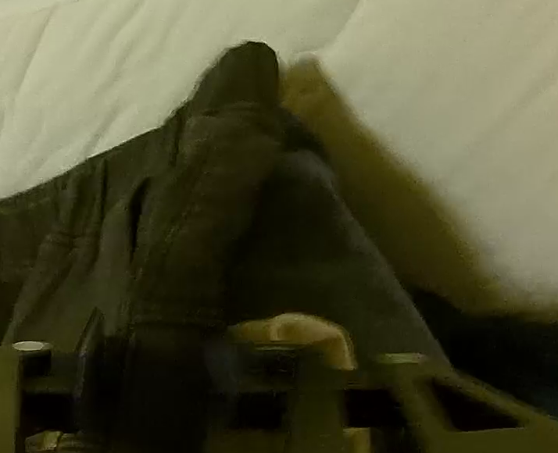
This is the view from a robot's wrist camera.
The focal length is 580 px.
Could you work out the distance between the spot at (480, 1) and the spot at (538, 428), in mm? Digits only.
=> 187
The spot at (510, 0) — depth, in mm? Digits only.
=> 208
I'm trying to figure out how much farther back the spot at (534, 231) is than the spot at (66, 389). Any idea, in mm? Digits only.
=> 168
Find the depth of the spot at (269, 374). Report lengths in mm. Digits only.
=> 98
